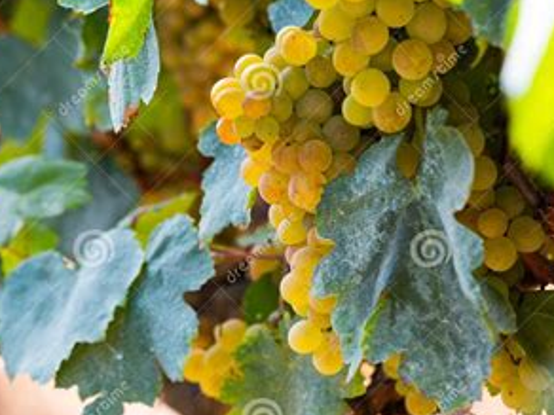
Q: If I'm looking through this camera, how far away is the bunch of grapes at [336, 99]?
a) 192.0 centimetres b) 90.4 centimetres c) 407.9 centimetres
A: b
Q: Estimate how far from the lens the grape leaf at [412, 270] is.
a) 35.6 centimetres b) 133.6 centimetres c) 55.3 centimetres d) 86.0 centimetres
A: d
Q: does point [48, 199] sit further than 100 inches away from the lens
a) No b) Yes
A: a
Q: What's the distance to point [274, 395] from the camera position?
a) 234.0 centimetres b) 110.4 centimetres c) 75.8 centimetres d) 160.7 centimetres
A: b
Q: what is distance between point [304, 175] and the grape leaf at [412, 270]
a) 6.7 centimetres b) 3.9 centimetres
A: a
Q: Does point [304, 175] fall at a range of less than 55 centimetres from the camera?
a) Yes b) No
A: b
